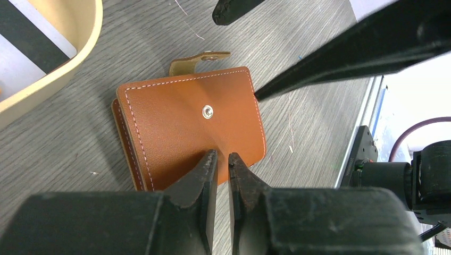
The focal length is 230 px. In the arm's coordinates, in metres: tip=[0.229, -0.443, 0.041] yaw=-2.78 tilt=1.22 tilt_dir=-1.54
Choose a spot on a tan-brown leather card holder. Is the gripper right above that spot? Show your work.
Tan-brown leather card holder: at (186, 114)
Going straight down, the gripper lands at: (200, 159)
Offset right in the picture: about -0.028 m
Offset up in the picture: about 0.022 m
Picture right, in the arm's axes = (cos(yaw), sin(yaw)) = (cos(-2.78), sin(-2.78)) = (-0.935, -0.354)
Picture up, in the arm's axes = (-sin(yaw), cos(yaw)) = (0.354, -0.935)
Move = offset right * picture right + offset up * picture up = -0.028 * (-0.935, -0.354) + 0.022 * (0.354, -0.935) = (0.034, -0.011) m
Goal = tip + move = (0.229, -0.443) + (0.034, -0.011) = (0.263, -0.454) m
Distance to move = sqrt(0.034^2 + (-0.011)^2) = 0.036 m
Lined up (within 0.02 m)? 0.036 >= 0.02, so no
